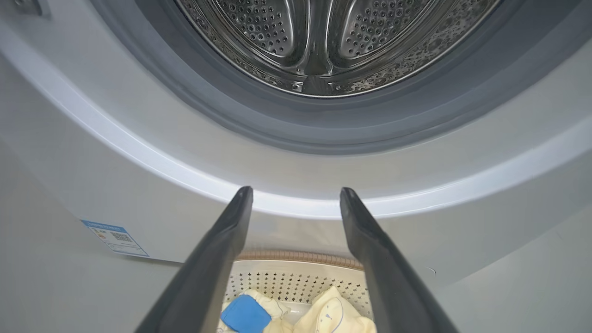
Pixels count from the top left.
Operator: Please report the distance between the lens and the spot at (54, 115). Use mm. Reply in plain English.
Robot: About 172 mm from the camera.
Operator: Guess how far the basket is from the lens. Use mm. Reply in plain English.
Robot: It's 300 mm away.
Operator: Locate the blue label sticker and estimate the distance from the camera (mm).
Robot: (115, 237), 325 mm
